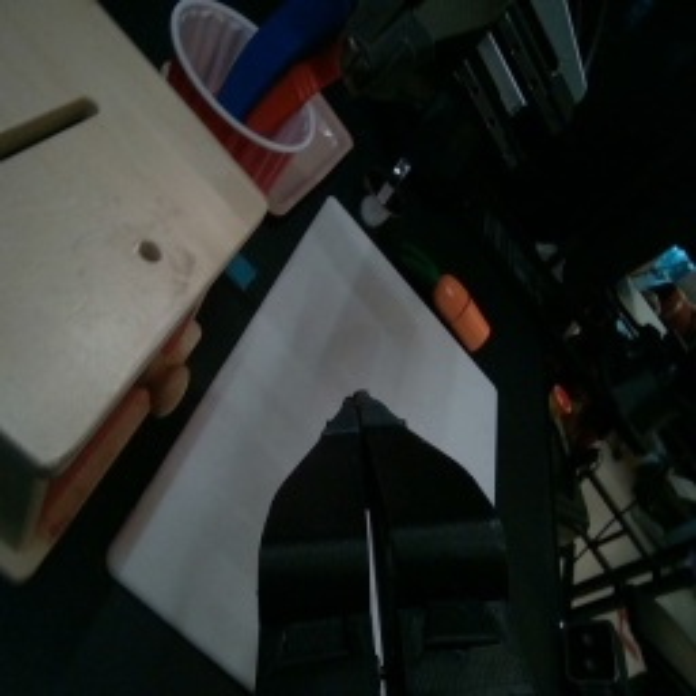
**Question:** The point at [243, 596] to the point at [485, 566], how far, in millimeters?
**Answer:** ~40 mm

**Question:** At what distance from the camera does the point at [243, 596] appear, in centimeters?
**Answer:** ~6.9 cm

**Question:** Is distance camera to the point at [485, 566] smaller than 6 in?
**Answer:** yes

